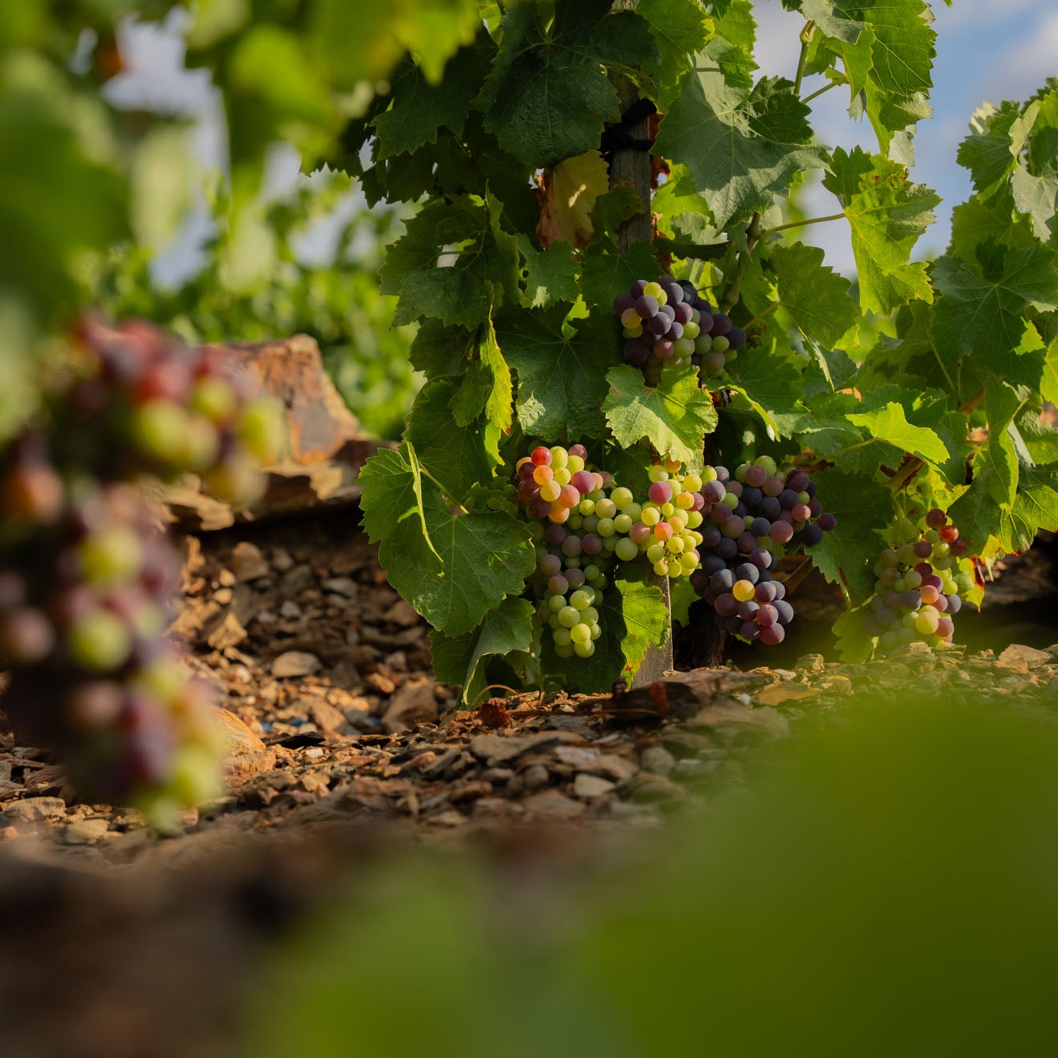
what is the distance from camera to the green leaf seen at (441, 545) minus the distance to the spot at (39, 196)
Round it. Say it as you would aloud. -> Forty-eight centimetres.
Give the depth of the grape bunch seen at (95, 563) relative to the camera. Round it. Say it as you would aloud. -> Forty-six centimetres.
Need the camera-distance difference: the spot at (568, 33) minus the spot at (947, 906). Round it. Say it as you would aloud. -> Forty-eight centimetres.
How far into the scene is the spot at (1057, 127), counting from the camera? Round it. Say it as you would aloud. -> One hundred three centimetres.
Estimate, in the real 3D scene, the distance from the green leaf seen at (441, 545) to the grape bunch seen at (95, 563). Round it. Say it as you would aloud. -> Forty-seven centimetres.
